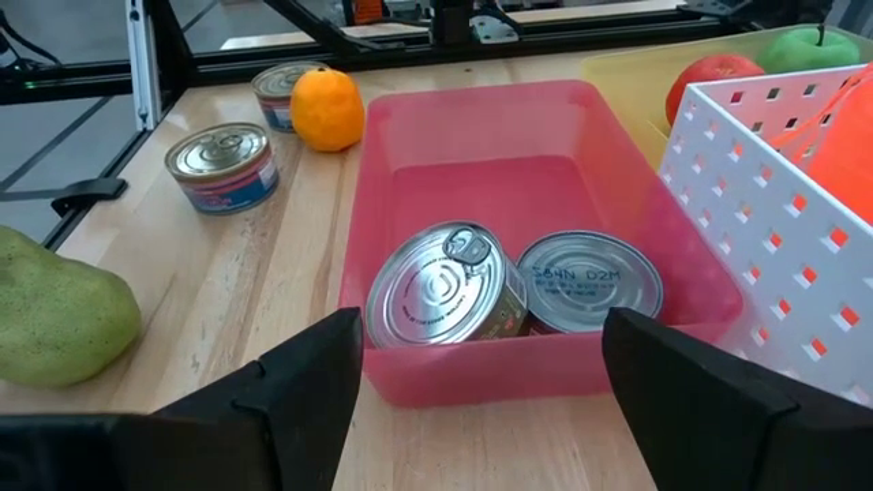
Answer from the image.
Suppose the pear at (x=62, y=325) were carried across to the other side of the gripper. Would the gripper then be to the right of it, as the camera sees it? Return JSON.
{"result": "no"}
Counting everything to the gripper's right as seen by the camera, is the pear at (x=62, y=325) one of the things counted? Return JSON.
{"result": "no"}
